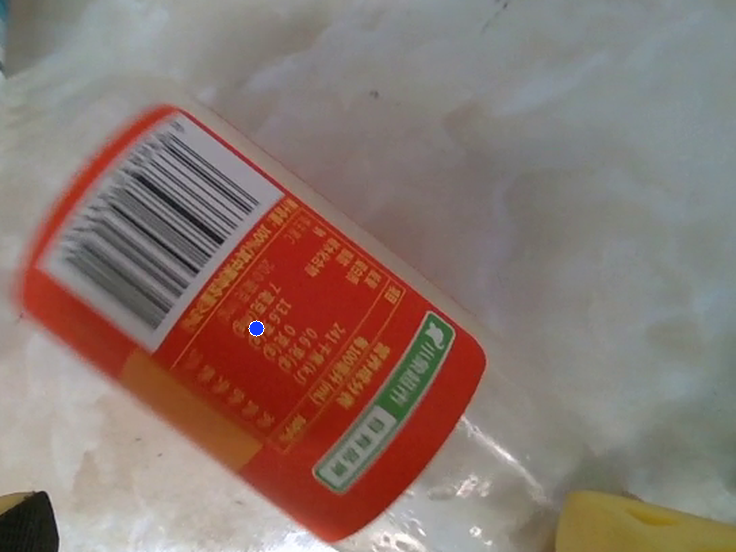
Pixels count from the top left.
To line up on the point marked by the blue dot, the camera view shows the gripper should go up.
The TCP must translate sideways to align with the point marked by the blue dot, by 8 millimetres to the left.
